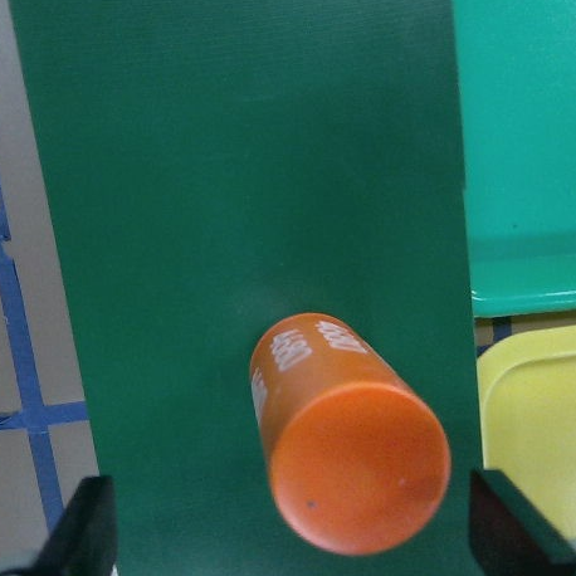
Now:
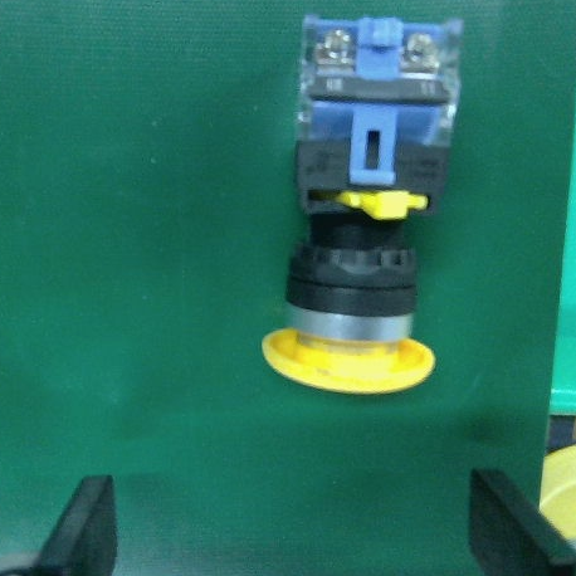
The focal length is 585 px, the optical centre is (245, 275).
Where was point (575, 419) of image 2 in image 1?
[511, 317]
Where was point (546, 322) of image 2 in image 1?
[462, 238]
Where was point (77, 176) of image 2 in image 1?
[129, 179]
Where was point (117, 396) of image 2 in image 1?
[174, 331]
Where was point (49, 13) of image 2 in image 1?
[98, 70]
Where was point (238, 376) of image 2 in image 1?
[257, 305]
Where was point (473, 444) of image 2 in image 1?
[426, 331]
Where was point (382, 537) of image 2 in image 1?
hidden
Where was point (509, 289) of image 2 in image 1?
[434, 219]
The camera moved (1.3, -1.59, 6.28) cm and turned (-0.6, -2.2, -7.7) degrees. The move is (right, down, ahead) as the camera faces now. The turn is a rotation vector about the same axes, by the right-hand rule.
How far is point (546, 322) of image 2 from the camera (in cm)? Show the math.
In image 1: (462, 238)
Lens distortion: small
Without the rotation = (462, 238) rotated by (0.6, 2.2, 7.7) degrees = (491, 263)
Shift in y = 263 - 322 = -59 px
Pixels from centre = 263 - 275 = -12 px
Depth = (focal length * move down - pixels from centre * move ahead) / shift = (585 * (-1.59) - (-12) * 6.28) / (-59) = (-930.15 - (-75.36)) / (-59) = -854.79 / (-59) = 14.5 cm
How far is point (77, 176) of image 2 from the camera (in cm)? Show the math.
In image 1: (129, 179)
Lens distortion: small
Without the rotation = (129, 179) rotated by (0.6, 2.2, 7.7) degrees = (166, 160)
Shift in x = 166 - 77 = 89 px
Pixels from centre = 166 - 245 = -79 px
Depth = (focal length * move right - pixels from centre * move ahead) / shift = (585 * 1.3 - (-79) * 6.28) / 89 = (760.5 - (-496.12)) / 89 = 1256.62 / 89 = 14.1 cm
